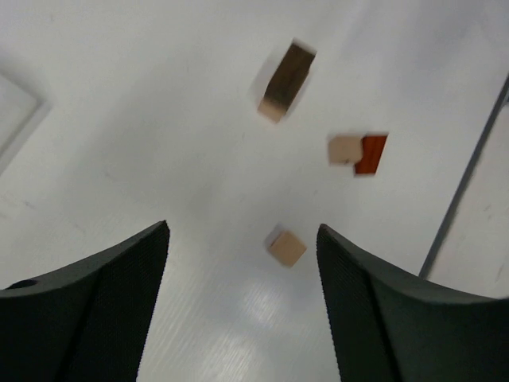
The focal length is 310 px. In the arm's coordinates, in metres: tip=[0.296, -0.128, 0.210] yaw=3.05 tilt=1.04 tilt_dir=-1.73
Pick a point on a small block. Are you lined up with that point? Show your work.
Small block: pixel (286, 244)
Spot straight below the gripper: (228, 237)
Offset right in the image ≈ 0.062 m
Offset up in the image ≈ -0.007 m
Image right, in the arm's axes = (cos(yaw), sin(yaw)) = (cos(3.05), sin(3.05)) = (-0.996, 0.091)
Image up, in the arm's axes = (-sin(yaw), cos(yaw)) = (-0.091, -0.996)
Move = offset right * image right + offset up * image up = 0.062 * (-0.996, 0.091) + (-0.007) * (-0.091, -0.996) = (-0.061, 0.013) m
New position = tip + move = (0.296, -0.128) + (-0.061, 0.013) = (0.235, -0.115) m
Length of the move = sqrt((-0.061)^2 + 0.013^2) = 0.062 m
Lined up (within 0.02 m)? 0.062 >= 0.02, so no
